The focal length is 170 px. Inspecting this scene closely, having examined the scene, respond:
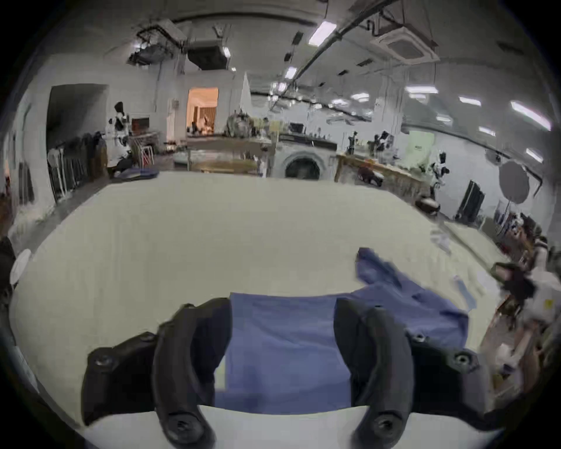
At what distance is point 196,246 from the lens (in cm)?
34.6

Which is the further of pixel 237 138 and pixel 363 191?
pixel 237 138

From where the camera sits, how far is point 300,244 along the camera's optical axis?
0.436 metres

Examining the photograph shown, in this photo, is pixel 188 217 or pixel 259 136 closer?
pixel 188 217

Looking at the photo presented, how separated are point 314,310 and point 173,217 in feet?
1.412

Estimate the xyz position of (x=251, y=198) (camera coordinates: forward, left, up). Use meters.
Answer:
(0.611, 0.110, 0.099)

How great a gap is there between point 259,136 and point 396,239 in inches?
55.04

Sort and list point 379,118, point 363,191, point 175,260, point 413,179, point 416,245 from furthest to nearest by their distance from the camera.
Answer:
1. point 379,118
2. point 413,179
3. point 363,191
4. point 416,245
5. point 175,260

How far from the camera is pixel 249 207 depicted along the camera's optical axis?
0.545 m

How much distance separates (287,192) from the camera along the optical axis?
28.98 inches

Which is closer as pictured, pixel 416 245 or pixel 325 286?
pixel 325 286

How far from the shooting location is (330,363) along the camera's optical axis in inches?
7.56

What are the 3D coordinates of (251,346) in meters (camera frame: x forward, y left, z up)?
(0.201, 0.043, -0.180)

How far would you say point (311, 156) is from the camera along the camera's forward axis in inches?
57.03

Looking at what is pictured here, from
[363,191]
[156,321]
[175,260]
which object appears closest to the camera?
[156,321]

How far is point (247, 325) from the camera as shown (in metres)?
0.227

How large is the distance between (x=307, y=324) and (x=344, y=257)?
0.230 m

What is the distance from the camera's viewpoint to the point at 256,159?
1.653m

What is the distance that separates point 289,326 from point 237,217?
13.27 inches

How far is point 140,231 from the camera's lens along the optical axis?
32.9cm

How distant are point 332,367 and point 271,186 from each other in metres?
0.709

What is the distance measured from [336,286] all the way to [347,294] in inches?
1.19

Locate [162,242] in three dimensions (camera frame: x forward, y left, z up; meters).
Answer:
(0.327, 0.279, -0.040)
